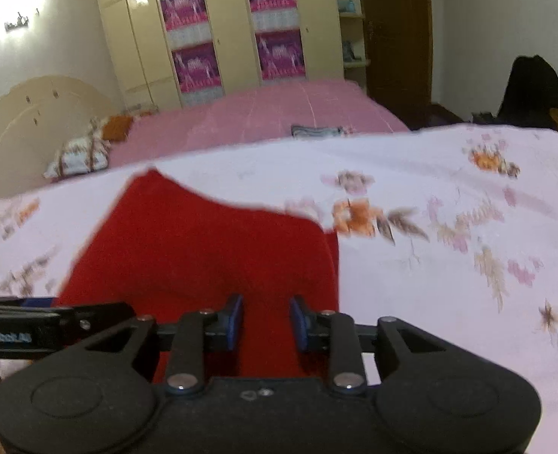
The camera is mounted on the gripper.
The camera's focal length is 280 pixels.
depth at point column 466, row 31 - 1.749 m
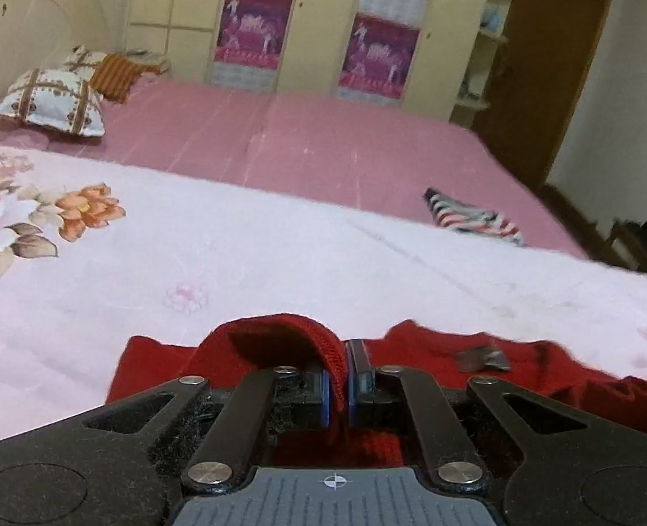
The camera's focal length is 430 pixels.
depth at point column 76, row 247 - 0.293 m
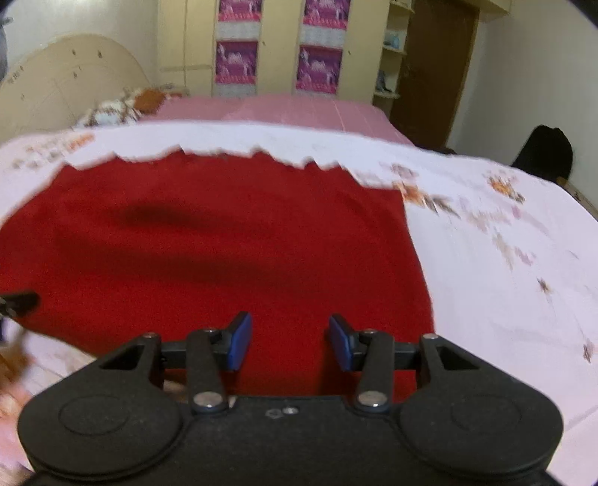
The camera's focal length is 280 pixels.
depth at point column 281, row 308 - 0.151 m
